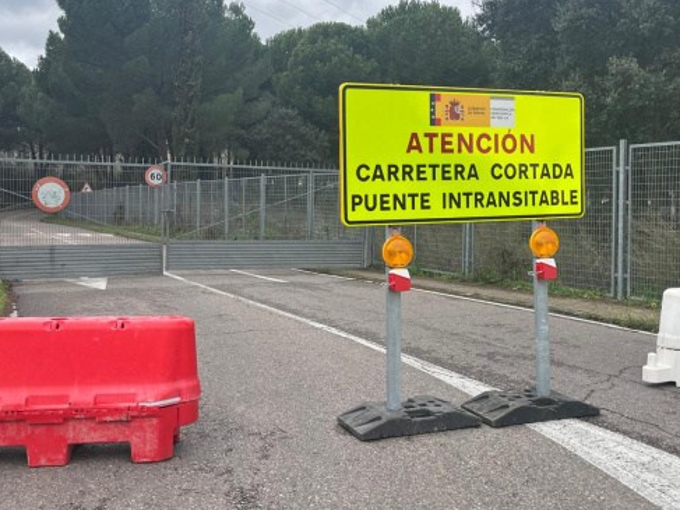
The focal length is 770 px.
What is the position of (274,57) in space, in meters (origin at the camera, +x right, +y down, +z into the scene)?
(-5.39, -16.23, 63.19)

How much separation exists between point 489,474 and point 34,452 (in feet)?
8.42

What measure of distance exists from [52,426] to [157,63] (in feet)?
147

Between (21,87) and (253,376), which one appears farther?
(21,87)

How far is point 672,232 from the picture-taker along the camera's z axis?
36.5 ft

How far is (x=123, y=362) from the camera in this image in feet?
15.3

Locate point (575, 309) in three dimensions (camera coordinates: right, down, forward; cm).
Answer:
(339, 78, 1094)

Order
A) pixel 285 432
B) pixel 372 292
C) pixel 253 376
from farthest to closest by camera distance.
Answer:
pixel 372 292 → pixel 253 376 → pixel 285 432

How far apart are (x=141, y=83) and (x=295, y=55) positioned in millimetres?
15444

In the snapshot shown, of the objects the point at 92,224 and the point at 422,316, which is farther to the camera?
the point at 92,224

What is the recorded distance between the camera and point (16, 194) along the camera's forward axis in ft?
52.8

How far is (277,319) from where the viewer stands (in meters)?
10.4

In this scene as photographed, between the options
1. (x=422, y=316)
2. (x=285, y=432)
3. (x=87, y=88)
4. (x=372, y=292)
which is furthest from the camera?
(x=87, y=88)

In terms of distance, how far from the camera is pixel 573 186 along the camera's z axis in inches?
227

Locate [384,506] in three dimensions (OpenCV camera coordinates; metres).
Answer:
(0.22, 1.22, 3.77)

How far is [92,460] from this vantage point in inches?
181

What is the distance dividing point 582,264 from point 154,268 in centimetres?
972

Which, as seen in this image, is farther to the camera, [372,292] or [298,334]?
[372,292]

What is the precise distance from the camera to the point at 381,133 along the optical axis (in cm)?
513

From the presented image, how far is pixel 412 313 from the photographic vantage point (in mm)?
10893

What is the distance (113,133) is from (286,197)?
31.6 metres

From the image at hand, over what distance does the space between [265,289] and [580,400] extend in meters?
9.14

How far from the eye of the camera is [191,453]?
4.69m
